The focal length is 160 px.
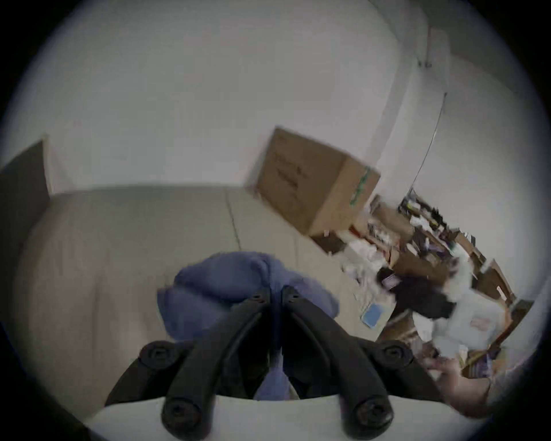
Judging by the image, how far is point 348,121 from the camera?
1.318 m

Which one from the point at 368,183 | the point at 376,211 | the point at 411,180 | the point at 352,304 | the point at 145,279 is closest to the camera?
the point at 145,279

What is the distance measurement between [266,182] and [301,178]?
12.85 inches

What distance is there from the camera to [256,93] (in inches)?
31.31

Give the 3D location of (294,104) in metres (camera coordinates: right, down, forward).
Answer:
(0.133, -0.831, 0.969)

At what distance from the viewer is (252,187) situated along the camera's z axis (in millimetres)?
1227

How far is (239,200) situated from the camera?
0.966m

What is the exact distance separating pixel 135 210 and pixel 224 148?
2.094ft

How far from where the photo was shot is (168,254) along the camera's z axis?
46.5 centimetres

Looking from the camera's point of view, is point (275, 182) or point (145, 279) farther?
point (275, 182)

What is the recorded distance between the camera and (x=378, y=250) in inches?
39.65

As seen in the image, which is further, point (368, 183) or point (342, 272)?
point (368, 183)

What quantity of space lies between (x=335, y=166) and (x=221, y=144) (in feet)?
2.229

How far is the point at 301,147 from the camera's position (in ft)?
2.846

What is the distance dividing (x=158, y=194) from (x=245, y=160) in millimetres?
615

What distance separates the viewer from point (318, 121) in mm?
1161

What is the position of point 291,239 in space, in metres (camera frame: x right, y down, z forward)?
(0.078, 0.090, 0.818)

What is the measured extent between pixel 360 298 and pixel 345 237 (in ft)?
1.711

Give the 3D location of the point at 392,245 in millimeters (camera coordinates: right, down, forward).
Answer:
(991, 206, 1156)

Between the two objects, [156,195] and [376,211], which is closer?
[156,195]

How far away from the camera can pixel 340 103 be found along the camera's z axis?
44.59 inches

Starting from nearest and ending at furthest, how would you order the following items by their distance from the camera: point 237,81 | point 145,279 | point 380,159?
point 145,279
point 237,81
point 380,159

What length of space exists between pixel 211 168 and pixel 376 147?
2.121m
